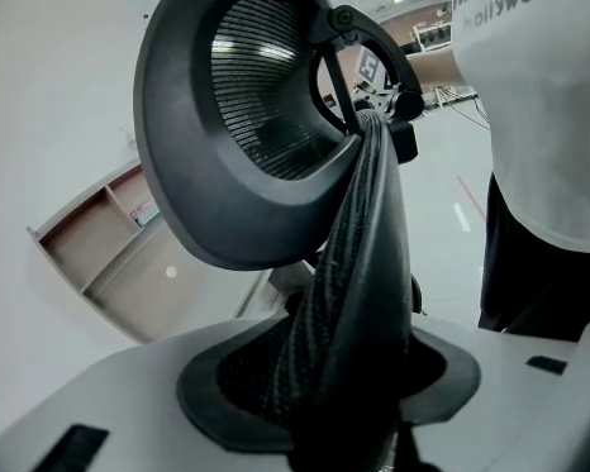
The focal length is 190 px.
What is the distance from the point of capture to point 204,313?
27.72 inches

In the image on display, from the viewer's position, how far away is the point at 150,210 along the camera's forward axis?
655mm

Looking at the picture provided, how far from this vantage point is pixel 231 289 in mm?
720

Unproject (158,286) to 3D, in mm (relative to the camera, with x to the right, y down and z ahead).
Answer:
(-604, 229, 777)

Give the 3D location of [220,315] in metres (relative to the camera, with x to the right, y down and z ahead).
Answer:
(-0.260, 0.276, 0.641)

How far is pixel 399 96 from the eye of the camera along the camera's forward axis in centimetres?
28.7

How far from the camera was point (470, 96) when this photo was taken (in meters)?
2.55

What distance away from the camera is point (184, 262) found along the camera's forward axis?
888mm

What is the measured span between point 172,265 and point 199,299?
207mm

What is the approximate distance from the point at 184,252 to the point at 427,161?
2.62 meters

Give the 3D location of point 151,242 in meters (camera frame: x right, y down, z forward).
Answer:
(-0.642, 0.038, 0.781)

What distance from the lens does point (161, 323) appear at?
0.75 meters

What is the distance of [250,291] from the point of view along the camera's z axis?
0.65m

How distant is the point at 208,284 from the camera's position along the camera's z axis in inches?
33.65
